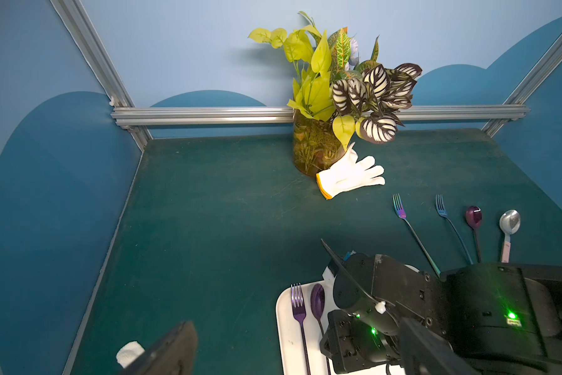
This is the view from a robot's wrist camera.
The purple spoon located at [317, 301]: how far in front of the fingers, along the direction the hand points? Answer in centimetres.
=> around 20.1 centimetres
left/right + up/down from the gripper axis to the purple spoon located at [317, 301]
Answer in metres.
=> 0.038 metres right and 0.232 metres down
